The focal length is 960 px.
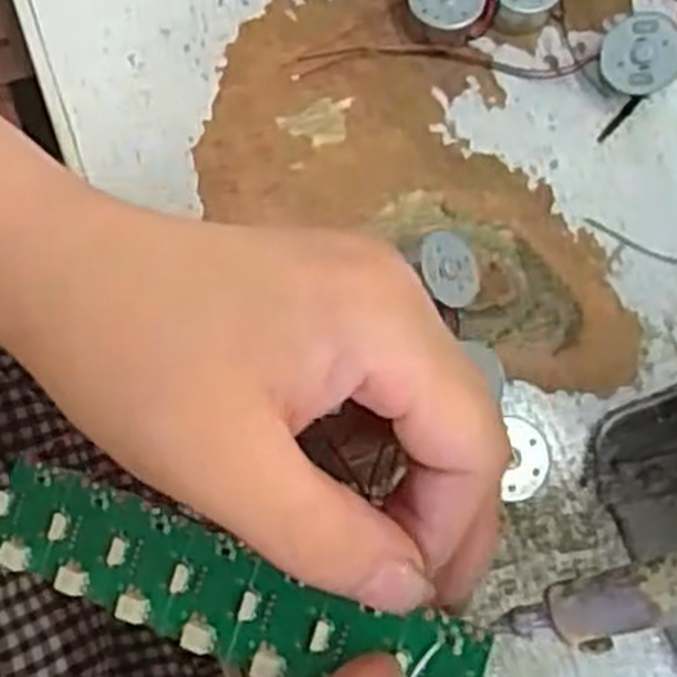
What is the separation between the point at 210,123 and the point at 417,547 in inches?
6.02

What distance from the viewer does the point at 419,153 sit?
0.303 meters

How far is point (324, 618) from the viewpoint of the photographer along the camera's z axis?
0.761 ft

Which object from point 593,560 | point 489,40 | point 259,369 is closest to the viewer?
point 259,369

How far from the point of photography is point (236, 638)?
0.237 m

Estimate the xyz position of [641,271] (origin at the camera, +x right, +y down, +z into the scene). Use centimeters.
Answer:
(9.0, -2.0, 30.3)

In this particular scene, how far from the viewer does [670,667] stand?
0.909 ft

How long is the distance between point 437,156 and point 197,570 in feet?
0.483

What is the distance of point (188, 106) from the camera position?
29.8cm

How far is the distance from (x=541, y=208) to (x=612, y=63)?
0.159 ft

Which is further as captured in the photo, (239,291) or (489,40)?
(489,40)

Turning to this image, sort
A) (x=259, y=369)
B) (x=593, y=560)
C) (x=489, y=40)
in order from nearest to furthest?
(x=259, y=369), (x=593, y=560), (x=489, y=40)

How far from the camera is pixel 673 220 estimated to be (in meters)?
0.307

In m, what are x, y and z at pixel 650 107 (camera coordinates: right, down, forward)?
(0.096, -0.072, 0.315)

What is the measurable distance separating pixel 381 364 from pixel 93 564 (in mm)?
110

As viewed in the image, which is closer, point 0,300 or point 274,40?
point 0,300

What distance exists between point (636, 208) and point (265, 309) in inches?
6.36

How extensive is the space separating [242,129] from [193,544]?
13.0 cm

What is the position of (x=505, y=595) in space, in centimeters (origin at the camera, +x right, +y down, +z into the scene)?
(4.5, 7.2, 27.7)

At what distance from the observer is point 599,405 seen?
0.292 metres

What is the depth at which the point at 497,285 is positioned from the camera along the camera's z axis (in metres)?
0.298

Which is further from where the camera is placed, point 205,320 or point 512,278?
point 512,278

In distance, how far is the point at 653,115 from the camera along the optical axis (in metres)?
0.314
